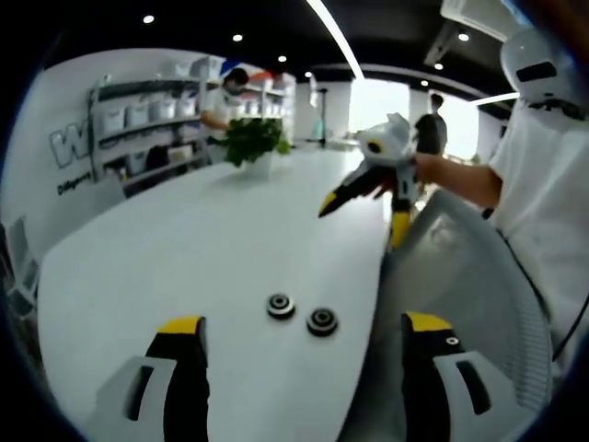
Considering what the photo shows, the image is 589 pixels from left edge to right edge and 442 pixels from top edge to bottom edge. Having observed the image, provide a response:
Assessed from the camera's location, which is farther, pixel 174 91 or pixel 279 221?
pixel 174 91

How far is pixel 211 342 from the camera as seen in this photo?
22.2 cm

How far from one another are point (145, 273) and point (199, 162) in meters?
2.774

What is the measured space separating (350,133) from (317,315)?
4.878 m

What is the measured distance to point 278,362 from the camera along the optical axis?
0.676 ft

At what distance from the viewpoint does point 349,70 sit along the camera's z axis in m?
3.783

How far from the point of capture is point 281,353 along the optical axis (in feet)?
0.717

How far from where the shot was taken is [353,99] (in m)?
4.154

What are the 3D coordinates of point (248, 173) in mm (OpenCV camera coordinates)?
(-261, -270, 955)

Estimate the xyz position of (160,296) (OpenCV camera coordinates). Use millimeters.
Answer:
(-258, 131, 278)

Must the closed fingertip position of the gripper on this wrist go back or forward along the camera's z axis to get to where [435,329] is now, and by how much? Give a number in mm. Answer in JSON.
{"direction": "back", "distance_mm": 44}

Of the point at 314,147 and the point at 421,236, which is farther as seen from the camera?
the point at 314,147

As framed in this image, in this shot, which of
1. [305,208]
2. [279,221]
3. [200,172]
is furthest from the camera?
[200,172]

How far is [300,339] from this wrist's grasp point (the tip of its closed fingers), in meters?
0.157

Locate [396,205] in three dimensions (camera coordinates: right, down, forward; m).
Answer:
(0.134, -0.029, 0.248)

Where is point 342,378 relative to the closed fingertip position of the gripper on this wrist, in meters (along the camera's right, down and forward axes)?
(0.050, 0.129, 0.069)

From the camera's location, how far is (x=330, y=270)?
0.366 m

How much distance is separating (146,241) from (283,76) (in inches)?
178.16

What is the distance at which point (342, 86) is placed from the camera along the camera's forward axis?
409.1cm

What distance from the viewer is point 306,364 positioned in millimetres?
205

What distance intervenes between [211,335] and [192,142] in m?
3.011

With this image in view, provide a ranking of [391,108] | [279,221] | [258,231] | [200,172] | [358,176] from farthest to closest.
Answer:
[391,108], [200,172], [279,221], [258,231], [358,176]

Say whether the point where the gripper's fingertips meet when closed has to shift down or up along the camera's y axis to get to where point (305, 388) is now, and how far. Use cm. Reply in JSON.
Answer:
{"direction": "down", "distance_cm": 13.4}

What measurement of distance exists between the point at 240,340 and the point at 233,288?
0.348ft

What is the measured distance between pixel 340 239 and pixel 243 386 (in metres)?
0.370

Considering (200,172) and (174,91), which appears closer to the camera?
(200,172)

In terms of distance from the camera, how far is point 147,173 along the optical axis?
1.574m
